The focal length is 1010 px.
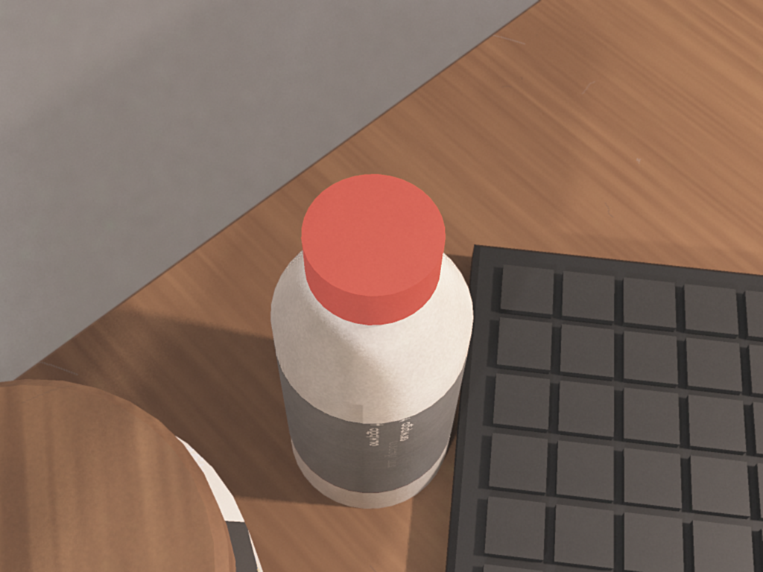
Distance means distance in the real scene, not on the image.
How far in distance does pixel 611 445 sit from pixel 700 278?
6.6 centimetres

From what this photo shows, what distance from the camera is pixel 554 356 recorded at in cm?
30.9

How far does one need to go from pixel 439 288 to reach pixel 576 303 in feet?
0.33

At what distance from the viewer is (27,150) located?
121.9 centimetres

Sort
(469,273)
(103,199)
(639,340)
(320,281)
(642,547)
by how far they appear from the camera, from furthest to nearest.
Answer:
(103,199) > (469,273) > (639,340) > (642,547) > (320,281)

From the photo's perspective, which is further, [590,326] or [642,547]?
[590,326]

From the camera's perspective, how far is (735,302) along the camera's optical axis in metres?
0.32

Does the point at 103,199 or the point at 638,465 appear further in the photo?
the point at 103,199

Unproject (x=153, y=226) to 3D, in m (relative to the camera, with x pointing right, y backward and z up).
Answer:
(-0.263, -1.169, 0.069)

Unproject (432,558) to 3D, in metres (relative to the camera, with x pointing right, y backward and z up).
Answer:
(0.015, -0.292, -0.079)

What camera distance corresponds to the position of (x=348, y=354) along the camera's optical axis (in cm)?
22.2

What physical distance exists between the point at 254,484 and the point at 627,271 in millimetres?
135

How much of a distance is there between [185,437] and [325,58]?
1.04 m

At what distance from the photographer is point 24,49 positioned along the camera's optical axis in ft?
4.25

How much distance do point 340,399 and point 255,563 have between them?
58 millimetres

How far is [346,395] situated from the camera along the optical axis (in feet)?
0.75

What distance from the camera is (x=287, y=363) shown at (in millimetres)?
234

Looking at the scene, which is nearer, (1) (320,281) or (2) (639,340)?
(1) (320,281)

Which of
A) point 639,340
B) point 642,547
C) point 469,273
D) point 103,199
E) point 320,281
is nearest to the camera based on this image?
point 320,281

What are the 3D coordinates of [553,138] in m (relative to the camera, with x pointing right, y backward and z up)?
(0.063, -0.367, 0.054)

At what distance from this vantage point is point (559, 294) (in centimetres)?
31.9

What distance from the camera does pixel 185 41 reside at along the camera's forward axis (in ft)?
4.29

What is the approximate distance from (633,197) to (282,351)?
170 millimetres
